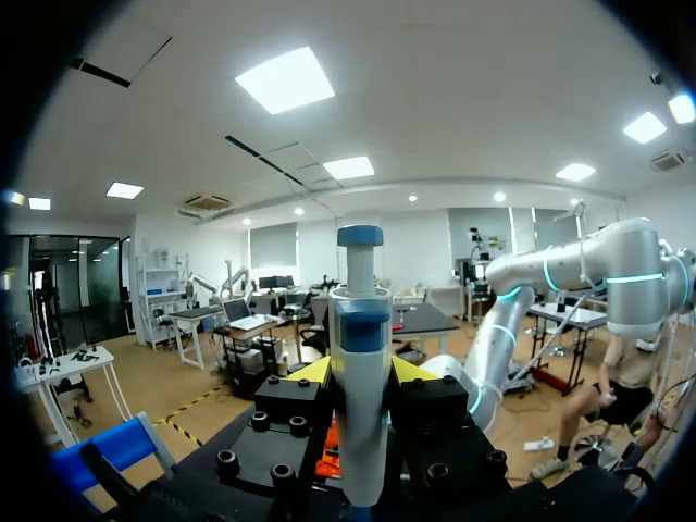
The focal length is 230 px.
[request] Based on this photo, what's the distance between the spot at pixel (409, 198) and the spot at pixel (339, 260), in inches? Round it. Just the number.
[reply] 86
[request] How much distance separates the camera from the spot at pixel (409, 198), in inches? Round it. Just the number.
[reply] 169
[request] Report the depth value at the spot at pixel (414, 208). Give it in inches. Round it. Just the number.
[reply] 198
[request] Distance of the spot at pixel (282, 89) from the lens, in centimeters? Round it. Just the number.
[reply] 124
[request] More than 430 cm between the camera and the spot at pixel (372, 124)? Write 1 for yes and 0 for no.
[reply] 0
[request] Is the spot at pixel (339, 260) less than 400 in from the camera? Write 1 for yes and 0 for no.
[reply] 1
